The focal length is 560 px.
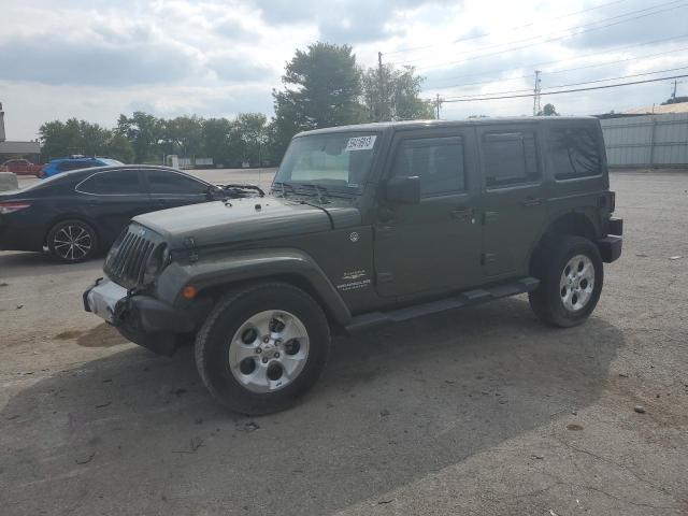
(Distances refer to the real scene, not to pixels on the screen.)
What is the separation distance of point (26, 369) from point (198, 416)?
72.8 inches

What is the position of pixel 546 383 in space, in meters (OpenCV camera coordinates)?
(1.51, 0.93, 4.19)

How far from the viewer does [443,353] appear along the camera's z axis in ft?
15.9

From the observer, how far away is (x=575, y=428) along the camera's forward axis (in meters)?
3.52

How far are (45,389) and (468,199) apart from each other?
143 inches

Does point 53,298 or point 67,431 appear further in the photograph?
point 53,298

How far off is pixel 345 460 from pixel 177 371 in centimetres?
189

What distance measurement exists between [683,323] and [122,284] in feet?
16.6

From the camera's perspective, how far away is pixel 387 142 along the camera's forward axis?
4.29m

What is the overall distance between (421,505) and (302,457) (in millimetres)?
782

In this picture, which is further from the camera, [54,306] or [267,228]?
[54,306]

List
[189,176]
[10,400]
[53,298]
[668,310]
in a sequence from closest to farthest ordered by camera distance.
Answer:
[10,400] < [668,310] < [53,298] < [189,176]

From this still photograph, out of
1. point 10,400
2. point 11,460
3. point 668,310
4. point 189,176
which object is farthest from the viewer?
point 189,176

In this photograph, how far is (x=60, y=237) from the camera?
8.80 meters

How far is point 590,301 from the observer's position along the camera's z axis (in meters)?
5.52

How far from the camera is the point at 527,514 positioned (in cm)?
272

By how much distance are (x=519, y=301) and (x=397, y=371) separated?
2.45 metres

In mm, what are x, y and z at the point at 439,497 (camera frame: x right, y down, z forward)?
(487, 1225, 2881)

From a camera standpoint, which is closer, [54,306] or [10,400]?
[10,400]

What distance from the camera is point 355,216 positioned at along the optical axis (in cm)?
411

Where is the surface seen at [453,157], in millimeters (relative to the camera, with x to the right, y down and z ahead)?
(903, -831, 4652)

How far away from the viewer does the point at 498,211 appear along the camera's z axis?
4.86m

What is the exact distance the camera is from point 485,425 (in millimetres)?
3582
